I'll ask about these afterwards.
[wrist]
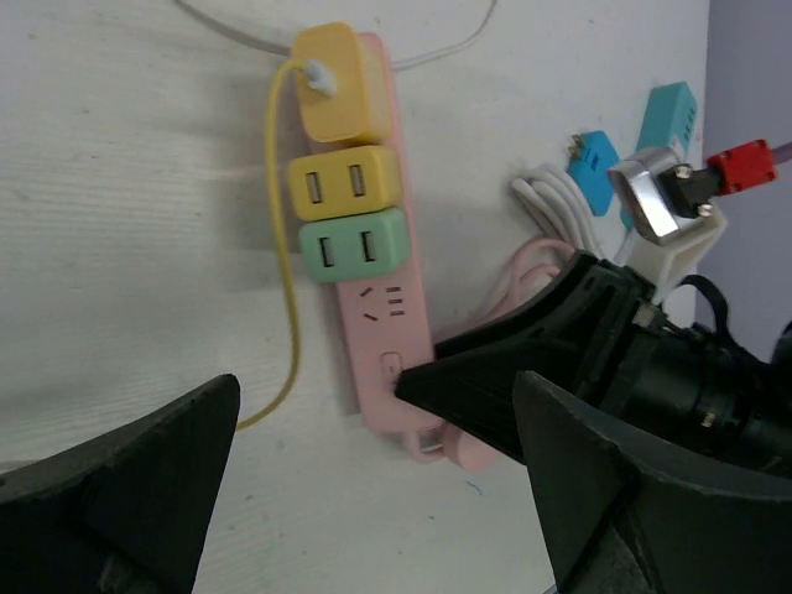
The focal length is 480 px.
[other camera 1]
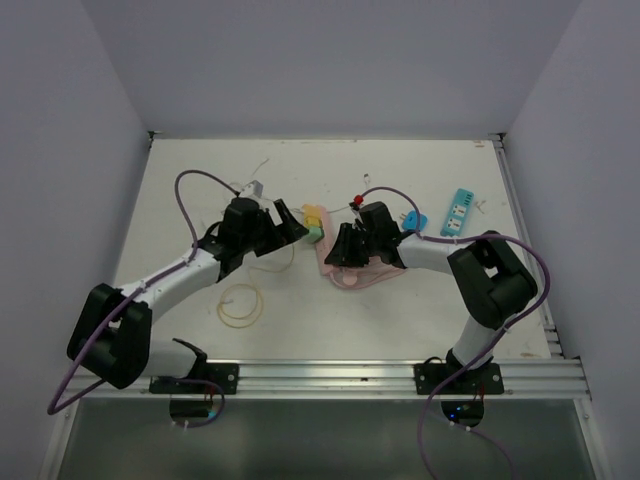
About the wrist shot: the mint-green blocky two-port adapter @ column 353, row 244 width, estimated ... 2.5 centimetres
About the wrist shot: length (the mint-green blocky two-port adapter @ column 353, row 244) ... 4.5 centimetres
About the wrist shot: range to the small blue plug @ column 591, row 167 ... 40.9 centimetres
